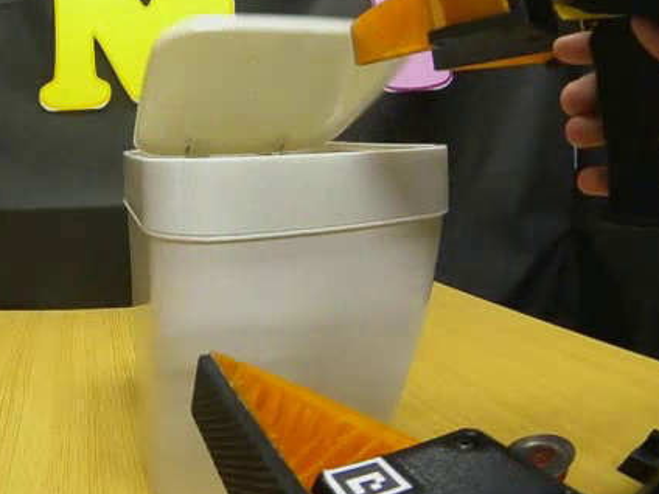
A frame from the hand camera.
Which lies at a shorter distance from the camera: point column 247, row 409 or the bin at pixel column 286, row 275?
Point column 247, row 409.
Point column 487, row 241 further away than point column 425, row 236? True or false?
True.
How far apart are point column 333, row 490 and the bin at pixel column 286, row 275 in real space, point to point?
176 mm.
